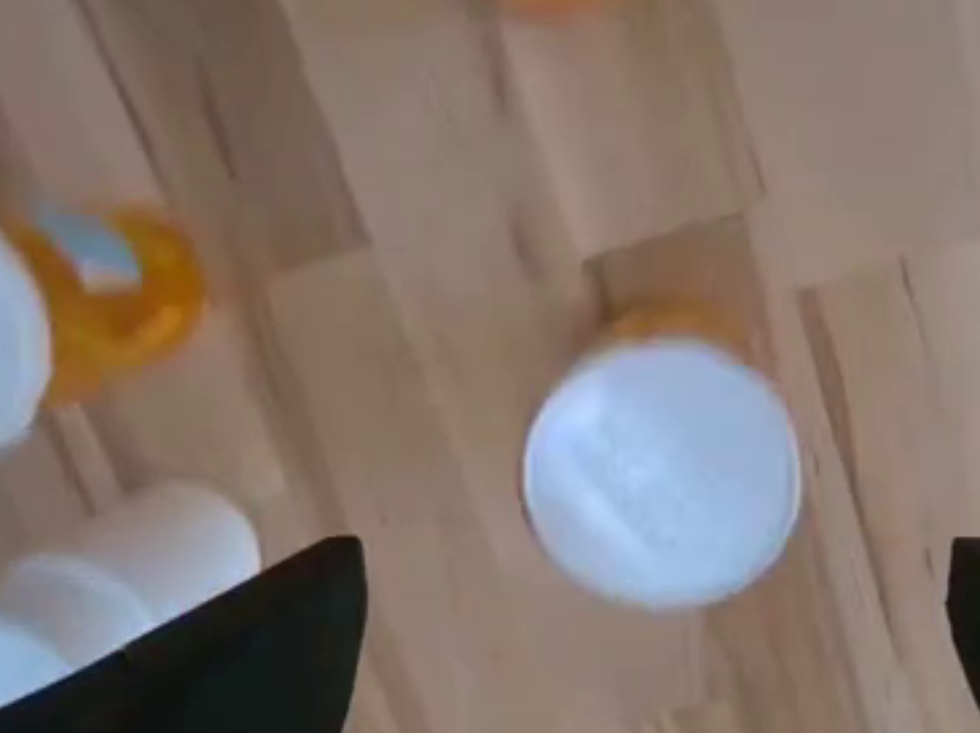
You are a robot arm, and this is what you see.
how far from the white cap seen at x=659, y=473 are the gripper tips right now
Tell me briefly.
=> Roughly 3.2 cm.
